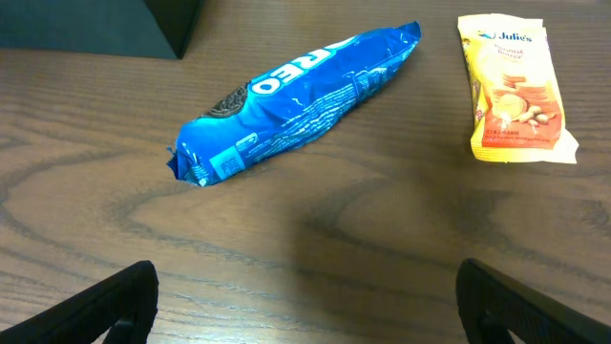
What's the end-to-end length of the blue Oreo pack?
A. 6.5 centimeters B. 3.9 centimeters C. 17.5 centimeters D. 10.7 centimeters

C

How wide should I open the fingers to get around the blue Oreo pack?
A. 8.8 centimeters B. 5.3 centimeters C. 14.9 centimeters D. 25.1 centimeters

B

Estimate depth: the blue Oreo pack.
A. 19.3 centimeters B. 28.7 centimeters C. 63.7 centimeters D. 42.8 centimeters

A

